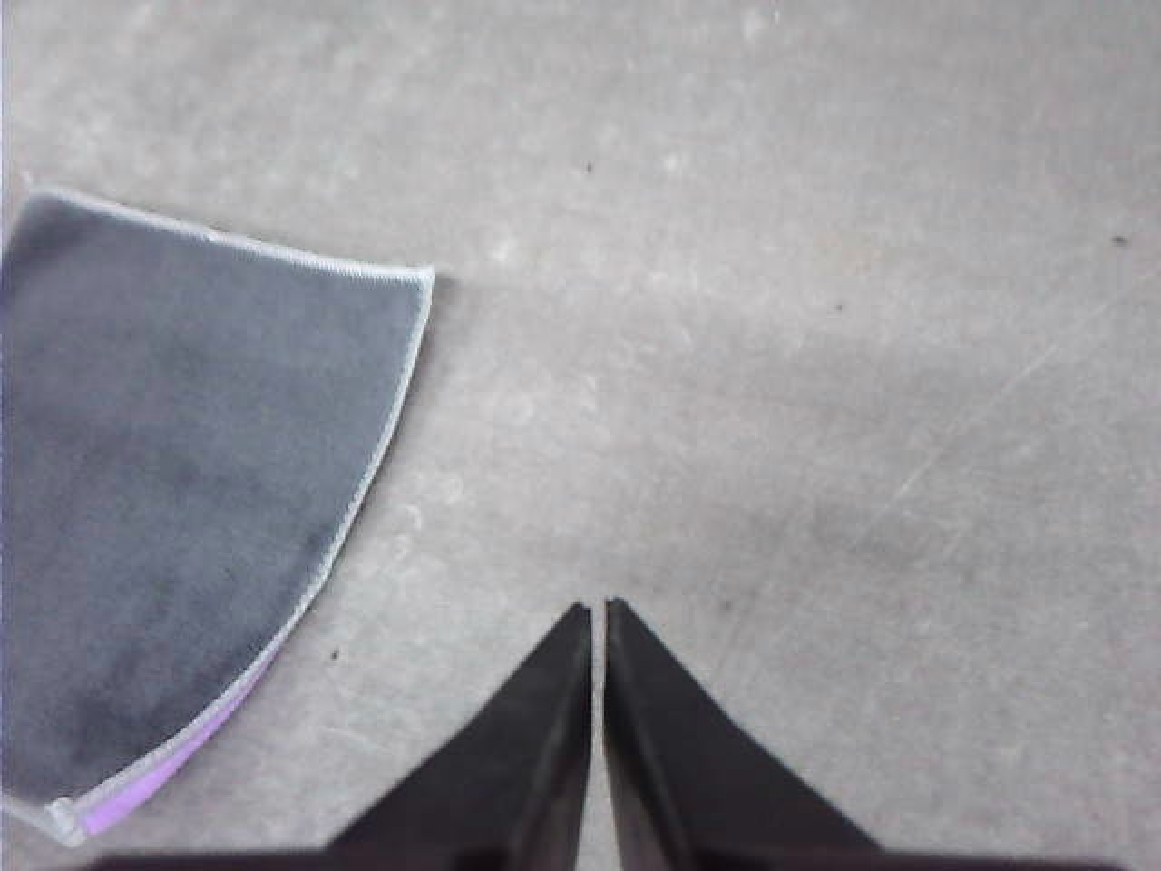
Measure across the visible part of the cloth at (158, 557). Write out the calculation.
Physical size: about 25.7 cm
Edge pixels: (100, 831), (226, 236)
Apparent size = sqrt((226 - 100)^2 + (831 - 236)^2) = 608 px
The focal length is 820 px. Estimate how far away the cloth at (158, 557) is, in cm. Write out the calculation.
Depth = focal length * physical size / apparent size = 820 * 25.7 / 608 = 34.7 cm
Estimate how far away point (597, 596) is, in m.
0.304
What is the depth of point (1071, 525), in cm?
29.1
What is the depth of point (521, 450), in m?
0.331
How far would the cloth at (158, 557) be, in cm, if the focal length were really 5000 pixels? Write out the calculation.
Depth = focal length * physical size / apparent size = 5000 * 25.7 / 608 = 211.3 cm
